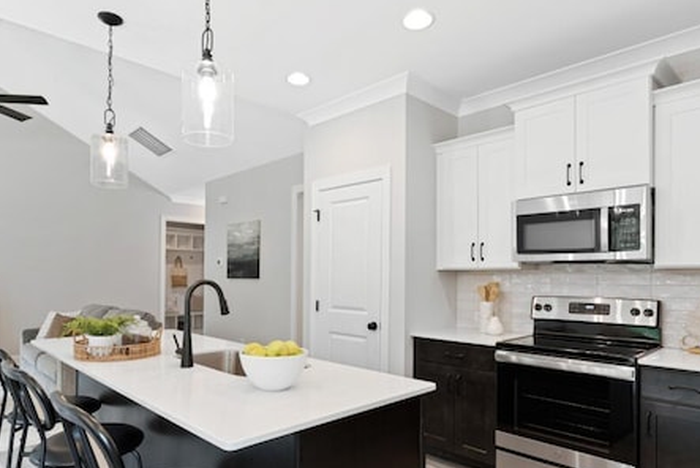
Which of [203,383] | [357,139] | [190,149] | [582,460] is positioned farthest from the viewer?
[190,149]

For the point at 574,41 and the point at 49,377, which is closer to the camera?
the point at 574,41

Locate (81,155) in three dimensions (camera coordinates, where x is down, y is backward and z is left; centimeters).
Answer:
(-113, -715, 395)

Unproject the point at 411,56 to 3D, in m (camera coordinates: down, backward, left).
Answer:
(-1.12, -3.18, -0.39)

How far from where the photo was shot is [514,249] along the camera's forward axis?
3.20 metres

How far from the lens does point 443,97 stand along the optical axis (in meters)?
3.76

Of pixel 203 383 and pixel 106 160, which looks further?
pixel 106 160

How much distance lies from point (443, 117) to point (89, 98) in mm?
4311

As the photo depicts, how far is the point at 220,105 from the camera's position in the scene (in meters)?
2.09

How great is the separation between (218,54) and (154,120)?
313cm

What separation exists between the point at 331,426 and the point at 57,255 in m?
6.82

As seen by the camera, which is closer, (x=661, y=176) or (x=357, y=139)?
(x=661, y=176)

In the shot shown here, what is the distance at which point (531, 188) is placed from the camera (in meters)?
3.15

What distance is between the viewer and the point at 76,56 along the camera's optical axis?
5.08 metres

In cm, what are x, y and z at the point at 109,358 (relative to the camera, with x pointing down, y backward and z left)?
(58, -221, 112)

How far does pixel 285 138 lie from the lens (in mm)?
5674

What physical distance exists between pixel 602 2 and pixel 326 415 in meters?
2.46

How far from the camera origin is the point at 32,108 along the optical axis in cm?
661

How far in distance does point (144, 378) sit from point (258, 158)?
15.3 feet

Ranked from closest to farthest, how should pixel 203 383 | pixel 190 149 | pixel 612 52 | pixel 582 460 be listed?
1. pixel 203 383
2. pixel 582 460
3. pixel 612 52
4. pixel 190 149

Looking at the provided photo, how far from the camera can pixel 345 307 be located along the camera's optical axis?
3.73 meters

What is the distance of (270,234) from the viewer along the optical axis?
6.13 meters

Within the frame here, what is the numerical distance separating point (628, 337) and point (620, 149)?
112 centimetres
